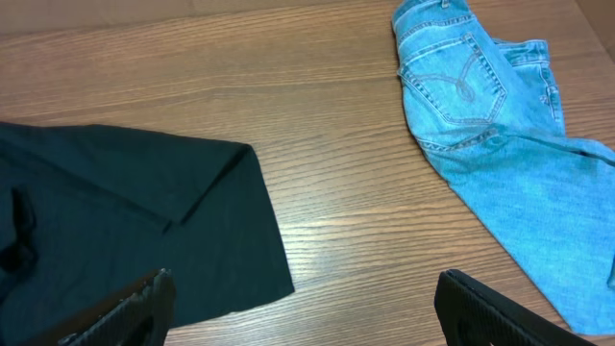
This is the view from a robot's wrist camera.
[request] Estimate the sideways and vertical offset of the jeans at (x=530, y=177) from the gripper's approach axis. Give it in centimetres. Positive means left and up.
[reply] [-29.3, -10.3]
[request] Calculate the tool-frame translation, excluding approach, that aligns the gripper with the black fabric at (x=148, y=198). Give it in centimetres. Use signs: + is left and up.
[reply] [20.9, -13.1]
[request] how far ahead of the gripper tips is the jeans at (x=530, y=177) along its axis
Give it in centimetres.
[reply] 29.4
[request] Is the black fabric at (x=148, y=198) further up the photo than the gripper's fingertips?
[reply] yes
